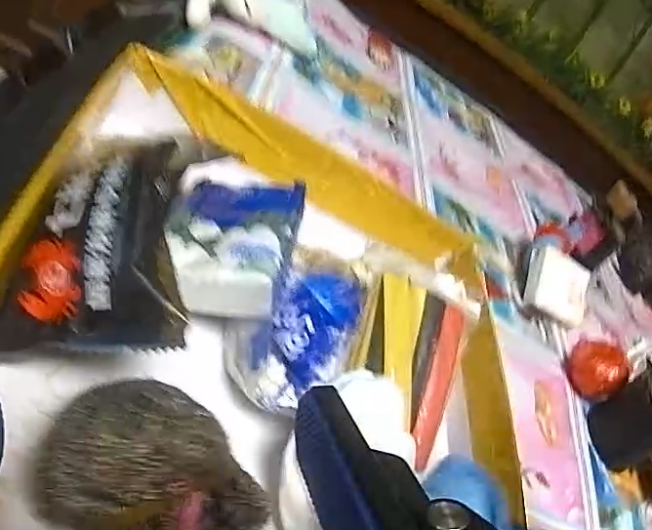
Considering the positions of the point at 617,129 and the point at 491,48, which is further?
the point at 617,129

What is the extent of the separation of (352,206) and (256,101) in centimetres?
11.4

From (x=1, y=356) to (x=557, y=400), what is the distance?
359 millimetres

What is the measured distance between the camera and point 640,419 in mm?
371

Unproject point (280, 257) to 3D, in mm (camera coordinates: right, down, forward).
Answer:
(-17, -3, 230)

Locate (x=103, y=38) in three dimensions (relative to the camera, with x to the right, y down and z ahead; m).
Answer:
(-0.139, -0.149, 0.354)

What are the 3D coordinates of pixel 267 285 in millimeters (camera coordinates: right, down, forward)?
(-21, 7, 222)

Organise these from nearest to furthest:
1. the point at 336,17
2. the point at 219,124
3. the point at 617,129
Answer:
the point at 219,124, the point at 336,17, the point at 617,129

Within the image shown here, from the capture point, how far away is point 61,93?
29.1 cm

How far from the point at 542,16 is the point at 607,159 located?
0.406 metres

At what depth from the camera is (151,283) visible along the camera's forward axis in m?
0.181

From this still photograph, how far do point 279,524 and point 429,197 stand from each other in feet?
1.052

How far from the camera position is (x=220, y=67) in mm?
393

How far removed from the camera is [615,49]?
1.419 metres

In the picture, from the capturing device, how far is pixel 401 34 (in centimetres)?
133.6

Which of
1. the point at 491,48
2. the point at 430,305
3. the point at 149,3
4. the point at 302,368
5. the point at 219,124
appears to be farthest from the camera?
the point at 491,48

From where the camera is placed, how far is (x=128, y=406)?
0.541 ft

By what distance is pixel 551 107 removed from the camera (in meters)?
1.418

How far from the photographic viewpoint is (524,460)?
33.3 centimetres

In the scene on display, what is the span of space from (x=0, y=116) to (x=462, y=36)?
4.131 feet

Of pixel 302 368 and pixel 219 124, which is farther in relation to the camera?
pixel 219 124

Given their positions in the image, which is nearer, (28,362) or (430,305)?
(28,362)

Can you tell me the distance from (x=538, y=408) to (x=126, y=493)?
29.9cm
